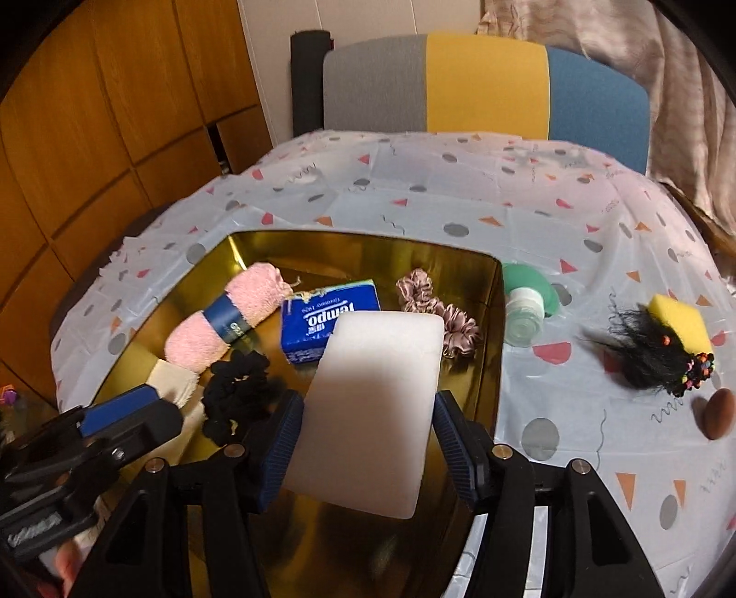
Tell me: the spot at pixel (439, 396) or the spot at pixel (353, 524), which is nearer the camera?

the spot at pixel (439, 396)

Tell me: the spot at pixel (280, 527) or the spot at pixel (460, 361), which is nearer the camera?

the spot at pixel (280, 527)

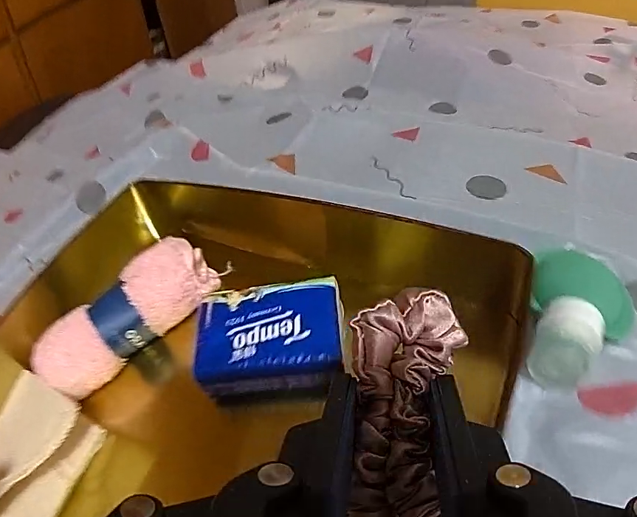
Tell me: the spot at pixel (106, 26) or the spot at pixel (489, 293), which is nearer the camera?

the spot at pixel (489, 293)

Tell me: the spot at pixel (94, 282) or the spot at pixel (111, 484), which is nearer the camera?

the spot at pixel (111, 484)

